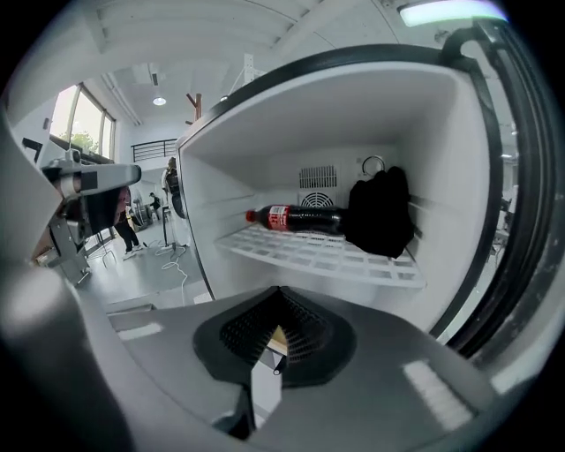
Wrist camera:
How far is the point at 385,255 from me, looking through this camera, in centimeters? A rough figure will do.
16

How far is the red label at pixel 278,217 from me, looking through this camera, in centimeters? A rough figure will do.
28

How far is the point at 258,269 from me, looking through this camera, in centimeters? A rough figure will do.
40

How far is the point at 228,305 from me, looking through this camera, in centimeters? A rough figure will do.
7

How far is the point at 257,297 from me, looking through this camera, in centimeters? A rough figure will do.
9

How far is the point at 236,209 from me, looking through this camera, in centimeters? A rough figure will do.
32

